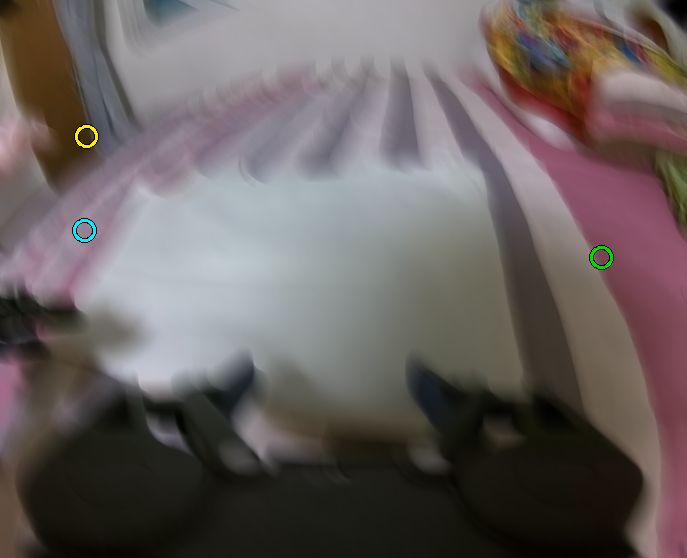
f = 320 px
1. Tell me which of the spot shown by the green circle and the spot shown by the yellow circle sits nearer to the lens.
the spot shown by the green circle
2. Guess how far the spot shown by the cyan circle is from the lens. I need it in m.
roughly 0.385m
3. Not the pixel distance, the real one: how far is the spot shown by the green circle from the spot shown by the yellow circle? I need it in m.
roughly 1.799m
